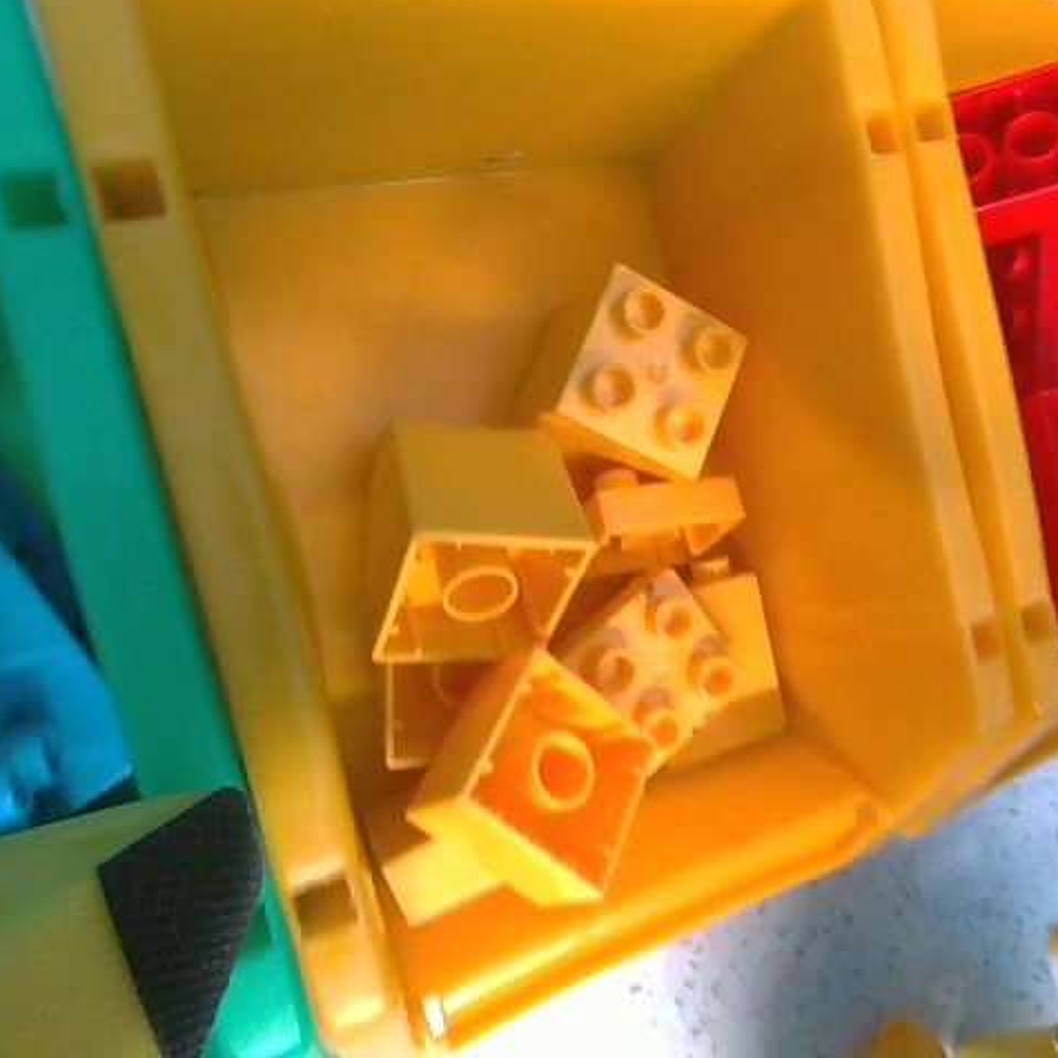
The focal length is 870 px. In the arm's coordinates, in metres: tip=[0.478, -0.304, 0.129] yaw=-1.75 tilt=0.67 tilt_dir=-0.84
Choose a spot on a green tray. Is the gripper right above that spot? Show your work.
Green tray: at (67, 435)
Where the gripper would land: (514, 735)
Error right in the image ≈ -0.061 m
Error up in the image ≈ 0.044 m
Image right, in the arm's axes = (cos(yaw), sin(yaw)) = (cos(-1.75), sin(-1.75)) = (-0.178, -0.984)
Image up, in the arm's axes = (-sin(yaw), cos(yaw)) = (0.984, -0.178)
Move = error right × image right + error up × image up = -0.061 × (-0.178, -0.984) + 0.044 × (0.984, -0.178) = (0.054, 0.052) m
New position = tip + move = (0.478, -0.304) + (0.054, 0.052) = (0.532, -0.252) m
Length of the move = √(0.054² + 0.052²) = 0.075 m
Lined up (within 0.02 m)? 0.075 ≥ 0.02, so no
